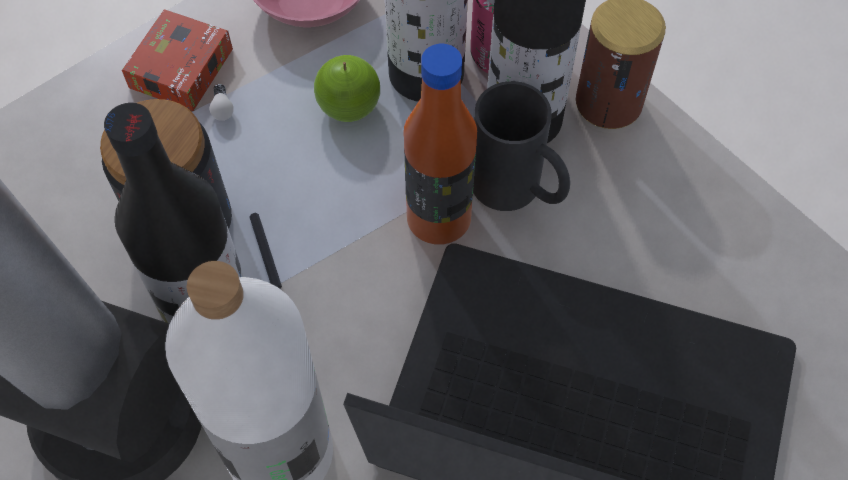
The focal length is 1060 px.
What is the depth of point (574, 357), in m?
0.90
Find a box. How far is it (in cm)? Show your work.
Pixel: (178, 59)
Edge pixels: (144, 37), (211, 80)
Apparent span = √((211 - 144)² + (80 - 37)²) = 80 px
True span ≈ 7.9 cm
Depth = focal length × true span / apparent span = 1060 × 7.9 / 80 = 104.7 cm
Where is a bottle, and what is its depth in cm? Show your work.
Pixel: (440, 151)
Edge pixels: (404, 144), (475, 144)
Apparent span = 475 - 404 = 71 px
True span ≈ 5.7 cm
Depth = focal length × true span / apparent span = 1060 × 5.7 / 71 = 85.1 cm
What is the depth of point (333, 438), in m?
0.88
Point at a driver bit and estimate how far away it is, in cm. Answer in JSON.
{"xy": [265, 250], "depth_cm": 95.8}
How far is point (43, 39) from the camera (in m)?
2.05
